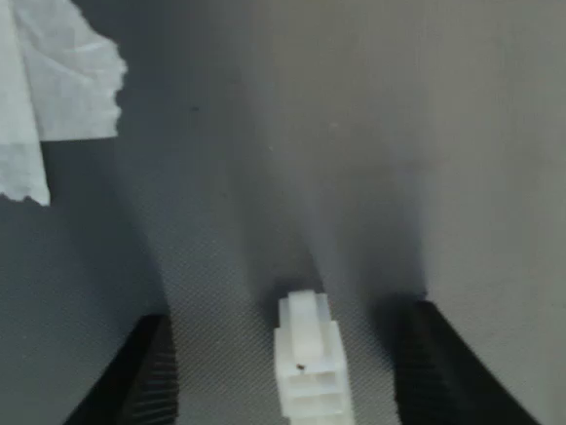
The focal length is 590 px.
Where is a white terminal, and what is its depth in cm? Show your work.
Location: (310, 356)
Endpoints: (275, 364), (345, 355)
Size in pixels = √((345 - 275)² + (364 - 355)²) = 71 px
True size ≈ 1.2 cm
Depth = focal length · true size / size in pixels = 590 · 1.2 / 71 = 10.0 cm
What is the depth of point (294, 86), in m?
0.106
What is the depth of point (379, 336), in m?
0.123
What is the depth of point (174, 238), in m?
0.116
